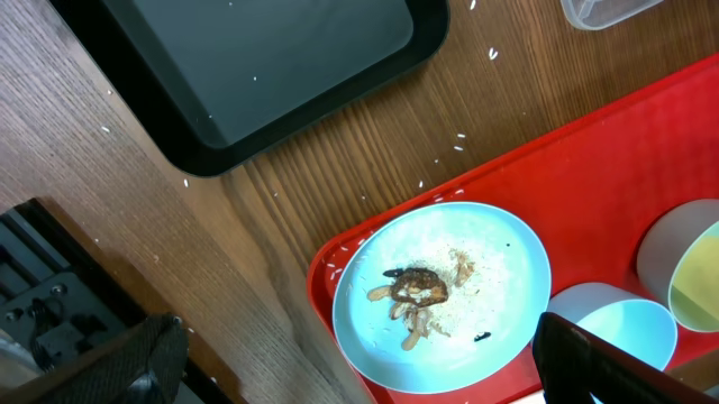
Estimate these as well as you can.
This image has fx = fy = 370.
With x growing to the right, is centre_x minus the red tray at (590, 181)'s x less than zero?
Yes
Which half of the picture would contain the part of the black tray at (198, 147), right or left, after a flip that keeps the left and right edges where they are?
Left
